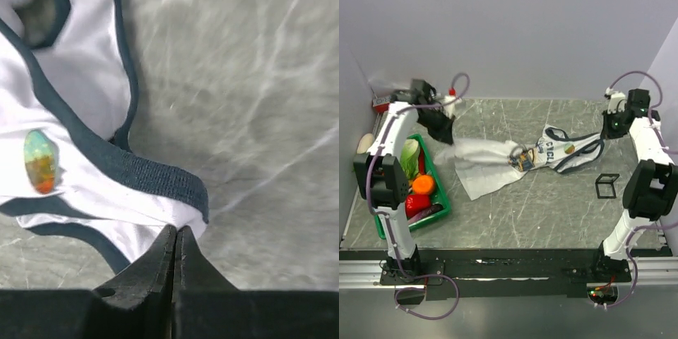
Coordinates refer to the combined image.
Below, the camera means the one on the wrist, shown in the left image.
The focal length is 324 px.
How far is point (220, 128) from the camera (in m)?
0.271
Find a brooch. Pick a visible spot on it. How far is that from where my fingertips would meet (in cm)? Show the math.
Where the fingertips would meet: pixel (177, 232), depth: about 14.9 cm
Brooch: pixel (41, 161), depth: about 23.9 cm
Forward = object depth - fingertip depth = 23.9 - 14.9 = 9.0 cm
Right of the fingertips: about -10.5 cm
Down from the fingertips: about -4.1 cm
Straight-line distance = sqrt(forward^2 + right^2 + down^2) = sqrt(9.0^2 + (-10.5)^2 + (-4.1)^2) = 14.4 cm
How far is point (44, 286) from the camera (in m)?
0.319
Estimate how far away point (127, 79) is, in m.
0.267
